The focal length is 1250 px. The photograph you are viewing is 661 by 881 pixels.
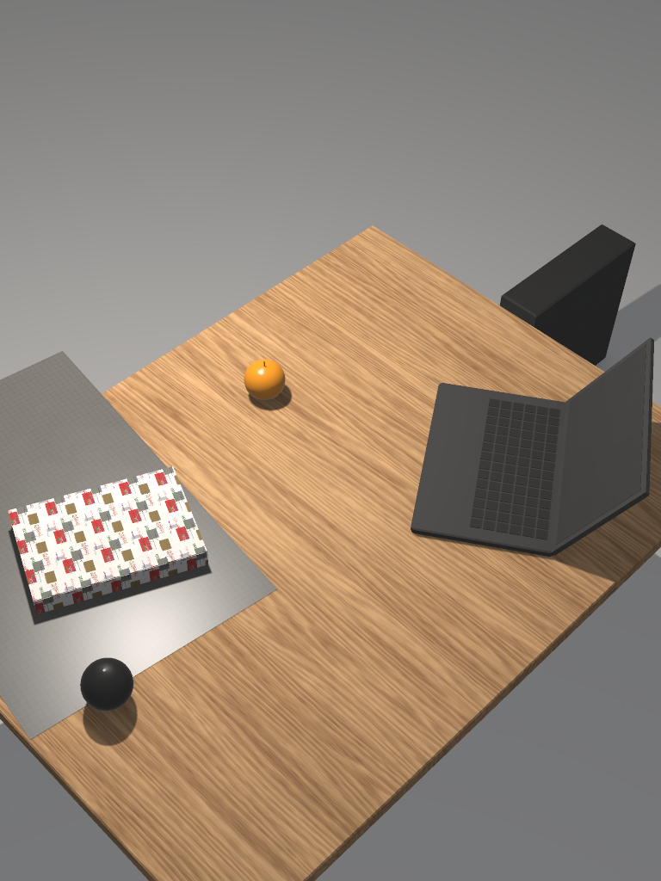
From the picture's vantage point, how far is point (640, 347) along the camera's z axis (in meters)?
1.85

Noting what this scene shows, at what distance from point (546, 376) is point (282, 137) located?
218.8cm

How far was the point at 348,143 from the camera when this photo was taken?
396.1cm

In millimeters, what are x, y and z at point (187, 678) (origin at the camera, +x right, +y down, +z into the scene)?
(-187, 311, 1629)

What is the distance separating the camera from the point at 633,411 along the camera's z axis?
5.817 ft

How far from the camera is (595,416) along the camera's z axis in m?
1.86

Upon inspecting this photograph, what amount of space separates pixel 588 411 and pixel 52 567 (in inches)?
32.36

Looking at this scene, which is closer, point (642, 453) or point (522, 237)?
point (642, 453)

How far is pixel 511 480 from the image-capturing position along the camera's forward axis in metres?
1.86

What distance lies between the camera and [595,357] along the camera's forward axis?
3.27 meters

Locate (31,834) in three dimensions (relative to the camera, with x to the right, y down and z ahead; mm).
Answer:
(-575, 757, 2395)

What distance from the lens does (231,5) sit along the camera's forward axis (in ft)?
14.82

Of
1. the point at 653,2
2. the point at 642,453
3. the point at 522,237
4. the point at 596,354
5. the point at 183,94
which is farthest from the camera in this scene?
the point at 653,2

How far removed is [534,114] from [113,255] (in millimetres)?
1501

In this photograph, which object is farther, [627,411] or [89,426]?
[89,426]

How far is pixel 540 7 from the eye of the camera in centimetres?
457.3

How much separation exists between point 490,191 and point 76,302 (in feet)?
4.29

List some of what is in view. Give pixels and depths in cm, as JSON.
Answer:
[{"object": "laptop", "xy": [537, 461], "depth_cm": 188.4}, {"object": "ball", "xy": [107, 684], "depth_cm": 154.9}]
